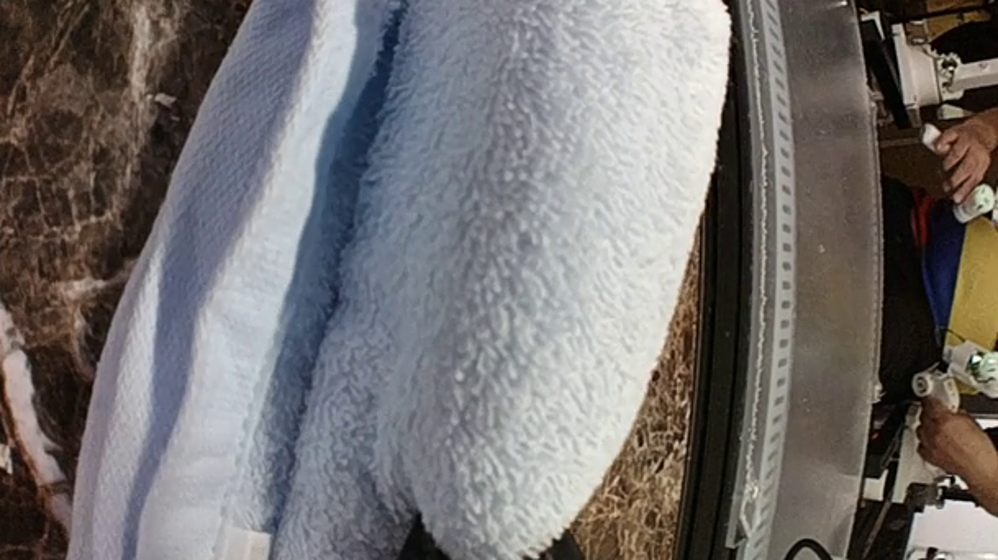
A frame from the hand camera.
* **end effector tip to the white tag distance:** 0.04 metres
